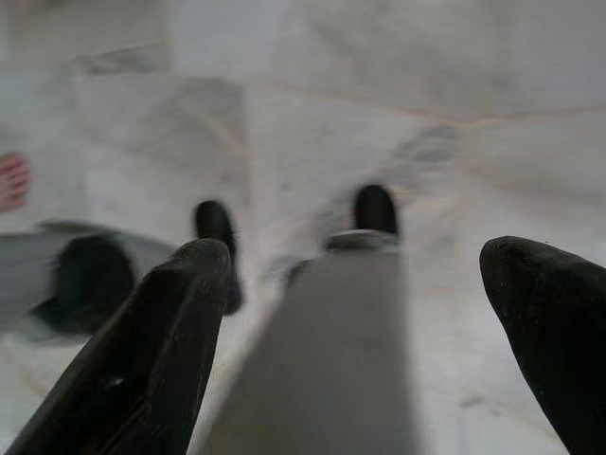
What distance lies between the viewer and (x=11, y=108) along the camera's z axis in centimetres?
81.5

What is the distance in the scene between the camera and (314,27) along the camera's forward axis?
1.870 ft

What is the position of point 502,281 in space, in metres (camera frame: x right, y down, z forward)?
(0.048, 0.014, 0.090)

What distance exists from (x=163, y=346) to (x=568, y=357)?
7.1 centimetres

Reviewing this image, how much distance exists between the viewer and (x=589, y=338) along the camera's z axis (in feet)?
0.21

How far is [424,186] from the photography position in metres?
0.57

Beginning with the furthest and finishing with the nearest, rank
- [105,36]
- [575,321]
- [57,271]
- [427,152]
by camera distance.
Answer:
[105,36]
[427,152]
[57,271]
[575,321]

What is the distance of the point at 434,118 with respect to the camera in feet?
1.82

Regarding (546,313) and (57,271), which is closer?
(546,313)

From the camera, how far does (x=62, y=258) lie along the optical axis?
289 millimetres

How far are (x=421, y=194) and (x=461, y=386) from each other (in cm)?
31.5

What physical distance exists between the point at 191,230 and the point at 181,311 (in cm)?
62.6

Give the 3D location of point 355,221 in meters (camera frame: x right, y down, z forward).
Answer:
(0.083, -0.004, 0.597)

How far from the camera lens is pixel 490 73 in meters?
0.54

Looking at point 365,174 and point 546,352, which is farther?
point 365,174

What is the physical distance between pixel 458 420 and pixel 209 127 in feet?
2.08

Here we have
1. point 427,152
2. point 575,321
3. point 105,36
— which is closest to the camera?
point 575,321

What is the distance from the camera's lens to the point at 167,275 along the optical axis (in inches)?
2.94

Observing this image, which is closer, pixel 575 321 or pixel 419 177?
pixel 575 321

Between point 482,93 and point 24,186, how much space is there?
0.88m

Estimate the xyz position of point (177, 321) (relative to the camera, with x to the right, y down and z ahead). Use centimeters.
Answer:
(-2.1, 1.7, 6.5)

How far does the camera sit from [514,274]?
85 mm

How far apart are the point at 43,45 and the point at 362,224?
779mm
